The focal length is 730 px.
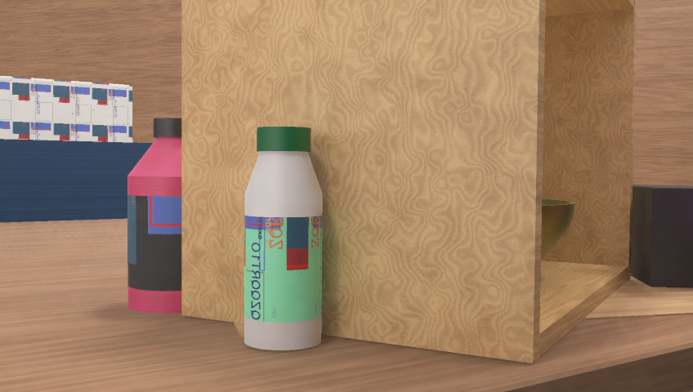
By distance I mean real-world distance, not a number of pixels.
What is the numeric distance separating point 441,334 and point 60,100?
71.29 inches

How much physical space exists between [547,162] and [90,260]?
0.472 m

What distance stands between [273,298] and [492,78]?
0.528 ft

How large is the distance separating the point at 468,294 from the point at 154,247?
0.728 feet

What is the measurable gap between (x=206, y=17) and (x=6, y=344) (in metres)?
0.226

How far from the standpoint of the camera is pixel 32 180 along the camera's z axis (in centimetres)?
129.3

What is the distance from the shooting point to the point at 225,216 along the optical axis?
45.6 centimetres

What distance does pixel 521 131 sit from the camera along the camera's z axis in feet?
1.192

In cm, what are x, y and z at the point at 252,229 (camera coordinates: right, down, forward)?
(-5.1, 1.8, 39.0)

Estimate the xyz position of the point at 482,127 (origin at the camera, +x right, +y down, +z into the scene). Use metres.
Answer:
(0.070, -0.035, 0.373)

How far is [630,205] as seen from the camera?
64.3 cm

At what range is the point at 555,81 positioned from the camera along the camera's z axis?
670 mm

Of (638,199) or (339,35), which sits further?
(638,199)

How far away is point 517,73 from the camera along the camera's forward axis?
36.4cm

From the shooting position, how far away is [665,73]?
8.630 feet

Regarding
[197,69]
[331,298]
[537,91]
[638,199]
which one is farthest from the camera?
[638,199]

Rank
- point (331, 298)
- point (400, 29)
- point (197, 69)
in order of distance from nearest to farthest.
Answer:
point (400, 29) → point (331, 298) → point (197, 69)

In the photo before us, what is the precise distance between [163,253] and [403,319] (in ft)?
0.590

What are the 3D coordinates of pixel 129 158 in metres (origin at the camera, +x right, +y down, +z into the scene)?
(-0.414, -0.073, 1.390)

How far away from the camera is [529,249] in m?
0.363

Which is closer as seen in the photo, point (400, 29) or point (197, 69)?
point (400, 29)

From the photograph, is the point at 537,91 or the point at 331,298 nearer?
the point at 537,91

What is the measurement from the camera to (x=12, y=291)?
571mm
